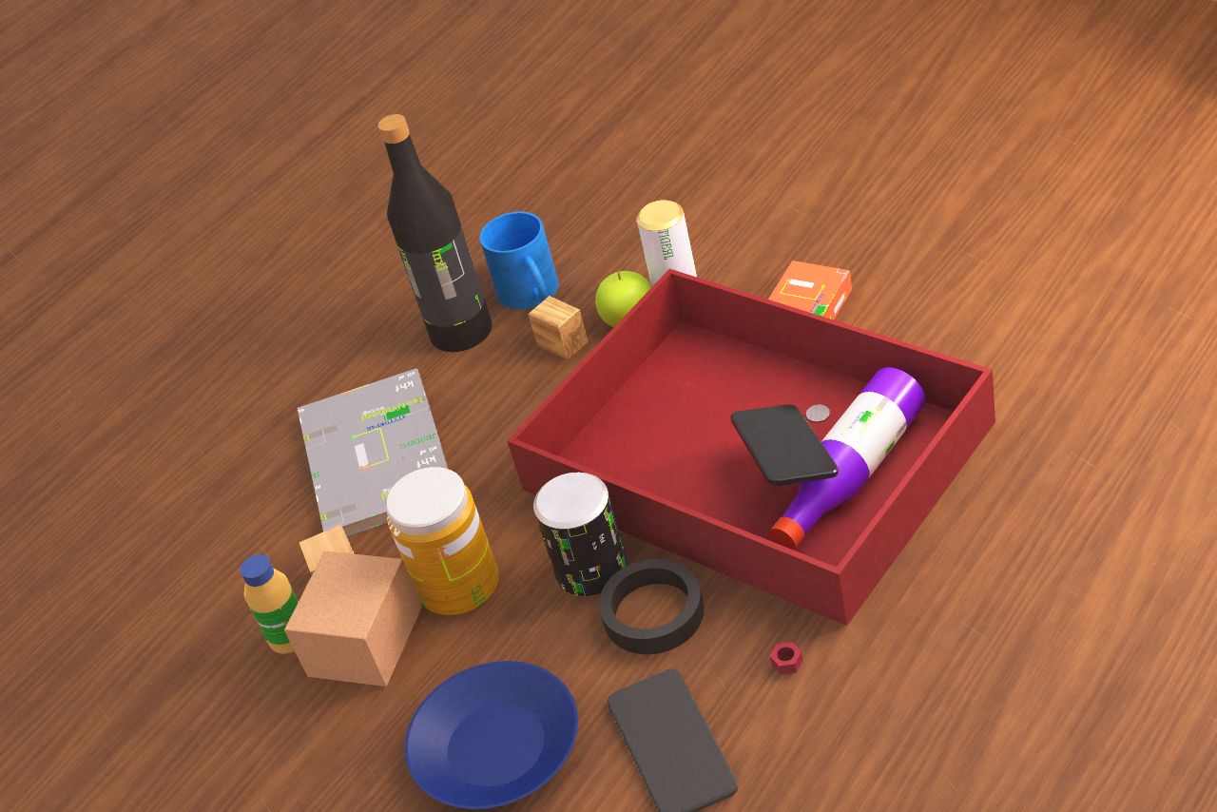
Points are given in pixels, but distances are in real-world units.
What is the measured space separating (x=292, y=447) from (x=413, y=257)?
25.7 centimetres

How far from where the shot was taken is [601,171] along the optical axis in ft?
7.429

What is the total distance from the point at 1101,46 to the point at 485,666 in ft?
3.872

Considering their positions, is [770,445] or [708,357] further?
[708,357]

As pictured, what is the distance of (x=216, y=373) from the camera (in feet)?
6.950

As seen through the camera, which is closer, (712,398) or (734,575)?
(734,575)

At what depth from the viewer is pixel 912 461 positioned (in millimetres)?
1792

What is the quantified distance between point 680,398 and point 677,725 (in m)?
0.438

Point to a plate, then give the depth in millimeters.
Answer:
[491,735], 1644 millimeters

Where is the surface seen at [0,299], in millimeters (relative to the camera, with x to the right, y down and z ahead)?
(-802, -140, 2317)

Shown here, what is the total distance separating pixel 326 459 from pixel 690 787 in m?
0.614

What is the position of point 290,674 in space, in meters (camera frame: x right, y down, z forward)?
(-0.317, 0.268, 1.751)

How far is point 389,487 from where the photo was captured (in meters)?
1.893

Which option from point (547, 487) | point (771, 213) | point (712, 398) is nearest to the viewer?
point (547, 487)

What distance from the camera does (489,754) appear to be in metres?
1.628

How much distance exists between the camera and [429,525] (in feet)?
5.489

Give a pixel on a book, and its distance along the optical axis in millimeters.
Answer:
[368,448], 1944 millimeters

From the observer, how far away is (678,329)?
2.009 m

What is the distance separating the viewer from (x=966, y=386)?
1.793 metres
